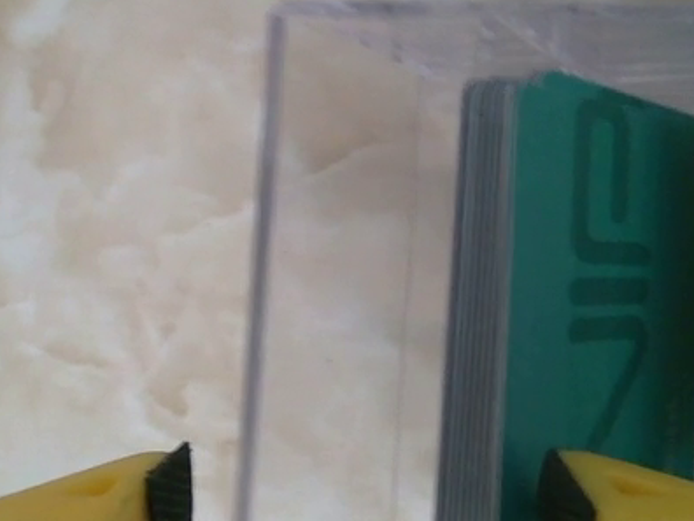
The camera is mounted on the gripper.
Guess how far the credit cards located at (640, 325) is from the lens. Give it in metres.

It's 0.110 metres away.

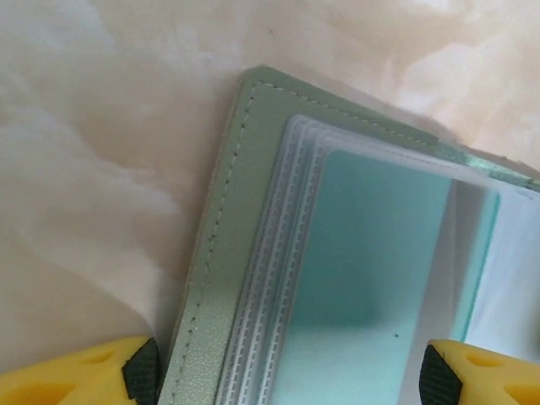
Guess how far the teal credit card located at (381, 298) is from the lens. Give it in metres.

It's 0.109 metres away.

